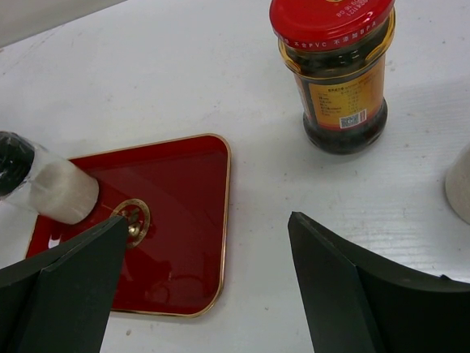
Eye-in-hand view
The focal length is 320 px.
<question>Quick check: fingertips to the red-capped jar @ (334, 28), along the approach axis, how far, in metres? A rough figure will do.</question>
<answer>Looks like 0.08 metres.</answer>
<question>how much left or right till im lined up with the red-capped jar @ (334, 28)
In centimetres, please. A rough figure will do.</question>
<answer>Roughly 6 centimetres to the right for the red-capped jar @ (334, 28).</answer>
